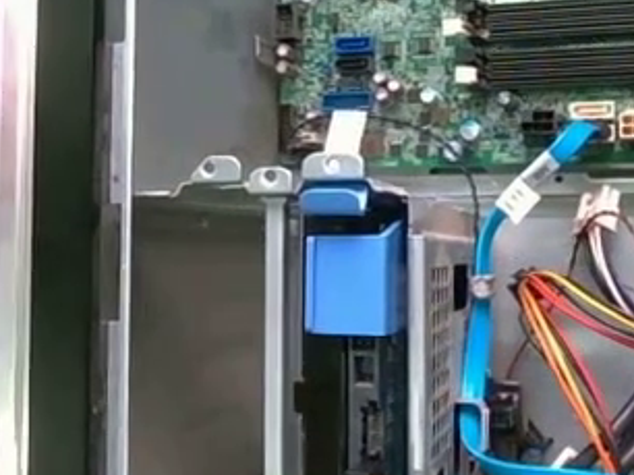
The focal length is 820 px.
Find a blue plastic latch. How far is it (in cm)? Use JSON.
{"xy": [355, 270], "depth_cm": 21.6}
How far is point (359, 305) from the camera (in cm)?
21.5
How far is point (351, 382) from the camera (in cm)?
21.9
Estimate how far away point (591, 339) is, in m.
0.345
